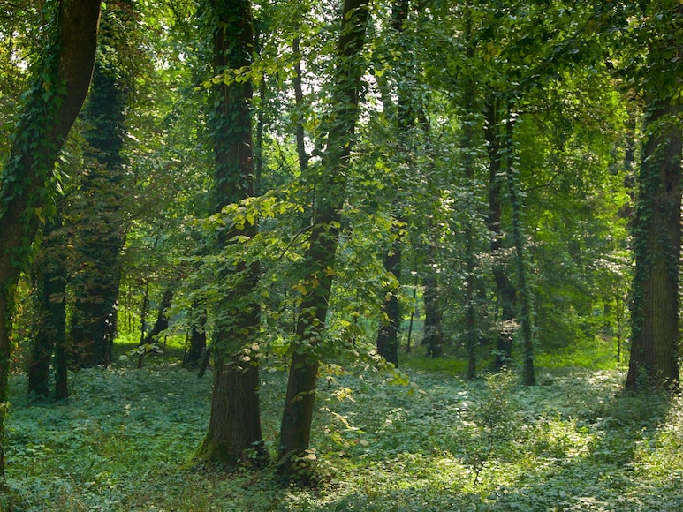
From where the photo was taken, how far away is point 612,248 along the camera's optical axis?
2925 cm

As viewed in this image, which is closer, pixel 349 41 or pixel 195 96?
pixel 349 41

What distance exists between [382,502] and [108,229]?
9493mm

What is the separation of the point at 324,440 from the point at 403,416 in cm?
321

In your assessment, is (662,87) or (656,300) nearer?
(662,87)

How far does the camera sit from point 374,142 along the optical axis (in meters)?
8.88

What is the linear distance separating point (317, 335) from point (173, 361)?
627 inches

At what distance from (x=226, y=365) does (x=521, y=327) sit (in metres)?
13.5

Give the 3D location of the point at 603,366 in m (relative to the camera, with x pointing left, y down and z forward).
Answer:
(-10.50, 4.46, 27.59)

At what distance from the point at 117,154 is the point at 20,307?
5.62 m

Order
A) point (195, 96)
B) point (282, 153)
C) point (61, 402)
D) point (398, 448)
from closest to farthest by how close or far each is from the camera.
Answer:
point (398, 448)
point (61, 402)
point (195, 96)
point (282, 153)

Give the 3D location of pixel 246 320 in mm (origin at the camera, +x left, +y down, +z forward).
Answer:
(1403, 950, 9848)

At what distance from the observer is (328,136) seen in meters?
8.33

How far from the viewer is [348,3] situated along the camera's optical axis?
9233 millimetres

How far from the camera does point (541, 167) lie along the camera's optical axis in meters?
24.5

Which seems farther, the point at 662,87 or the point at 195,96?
the point at 195,96

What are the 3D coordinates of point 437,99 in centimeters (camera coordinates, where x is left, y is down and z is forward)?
(-327, -536, 2308)

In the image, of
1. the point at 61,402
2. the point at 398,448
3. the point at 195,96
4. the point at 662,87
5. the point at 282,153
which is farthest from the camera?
the point at 282,153

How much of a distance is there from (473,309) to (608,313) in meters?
14.5

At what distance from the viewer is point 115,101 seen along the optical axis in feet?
60.3

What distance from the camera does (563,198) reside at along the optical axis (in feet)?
82.6

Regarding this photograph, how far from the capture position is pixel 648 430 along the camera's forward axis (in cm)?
1247

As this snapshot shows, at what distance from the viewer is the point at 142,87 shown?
19222 mm
